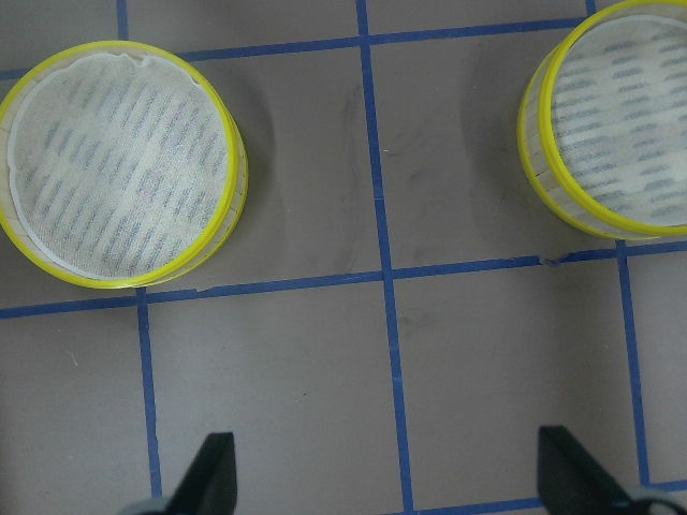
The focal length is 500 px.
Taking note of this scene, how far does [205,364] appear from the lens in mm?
489

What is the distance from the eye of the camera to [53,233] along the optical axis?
45.4cm

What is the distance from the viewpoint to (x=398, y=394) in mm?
491

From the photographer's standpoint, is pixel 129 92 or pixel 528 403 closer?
pixel 129 92

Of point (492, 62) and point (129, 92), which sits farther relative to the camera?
point (492, 62)

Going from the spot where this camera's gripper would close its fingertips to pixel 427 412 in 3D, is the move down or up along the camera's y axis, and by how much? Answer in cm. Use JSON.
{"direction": "down", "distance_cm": 9.7}

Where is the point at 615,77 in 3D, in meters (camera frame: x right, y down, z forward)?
(0.259, -0.172, 0.481)

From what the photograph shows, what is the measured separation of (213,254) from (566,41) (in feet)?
1.262

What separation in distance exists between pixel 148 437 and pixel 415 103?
0.424m

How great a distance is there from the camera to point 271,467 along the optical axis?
48.7 centimetres

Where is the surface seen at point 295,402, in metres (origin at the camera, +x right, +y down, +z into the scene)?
(-0.054, 0.147, 0.489)

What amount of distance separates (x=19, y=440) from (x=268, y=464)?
0.246 m

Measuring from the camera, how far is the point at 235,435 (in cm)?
48.7

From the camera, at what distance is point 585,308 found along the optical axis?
497 mm

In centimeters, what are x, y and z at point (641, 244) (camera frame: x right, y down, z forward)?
(29.5, -1.0, 50.1)

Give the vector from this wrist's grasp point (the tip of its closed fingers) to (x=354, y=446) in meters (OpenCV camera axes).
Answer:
(-0.006, 0.130, 0.329)

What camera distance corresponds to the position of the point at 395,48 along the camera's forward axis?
1.641 feet

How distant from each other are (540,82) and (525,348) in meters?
0.256

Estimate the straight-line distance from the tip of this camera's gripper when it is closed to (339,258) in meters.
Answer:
0.339

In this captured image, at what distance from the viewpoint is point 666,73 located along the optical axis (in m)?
0.483

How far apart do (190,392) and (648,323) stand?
0.462m

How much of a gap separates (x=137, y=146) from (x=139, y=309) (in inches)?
6.21

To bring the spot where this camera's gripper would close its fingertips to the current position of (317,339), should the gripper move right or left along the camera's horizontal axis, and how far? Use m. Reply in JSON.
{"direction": "left", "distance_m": 0.043}

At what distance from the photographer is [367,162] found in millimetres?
497
